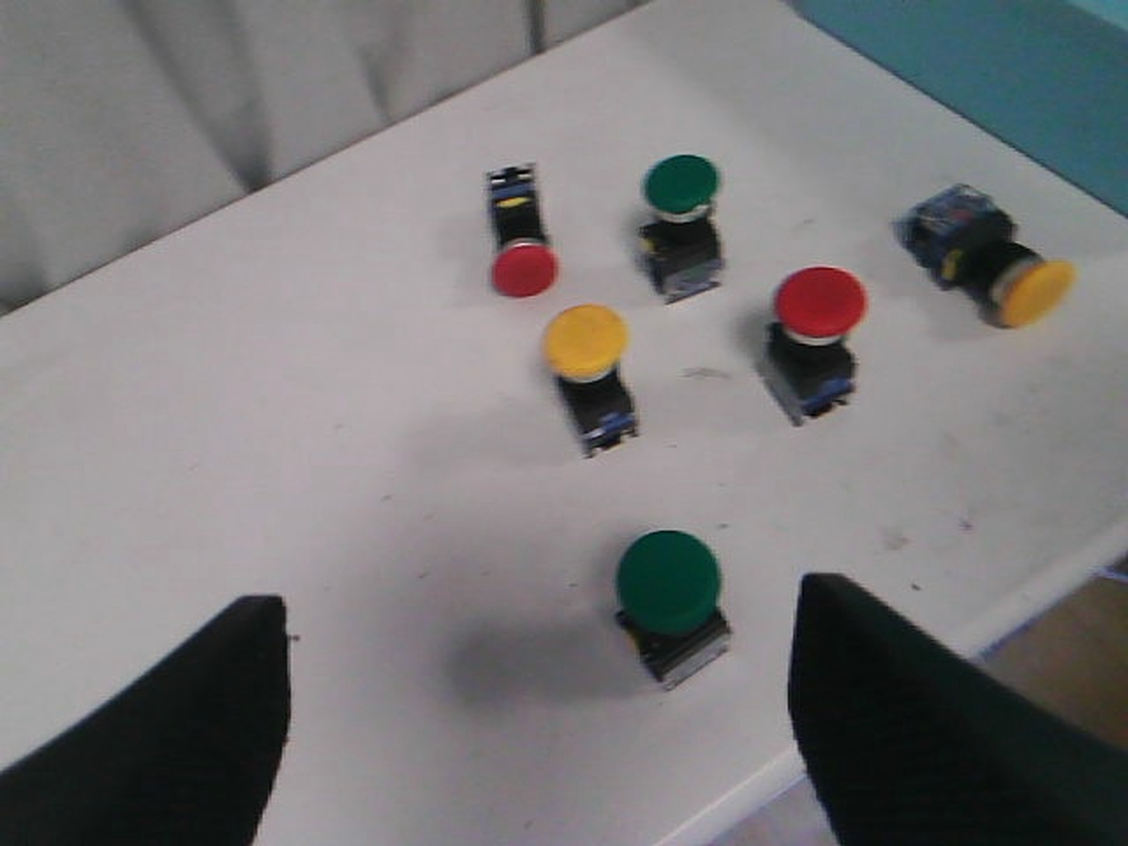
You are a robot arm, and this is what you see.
From the lens, the red button @ [524, 268] is about 47 cm away.
To grasp the red button @ [524, 268], the gripper must open about 4 cm.
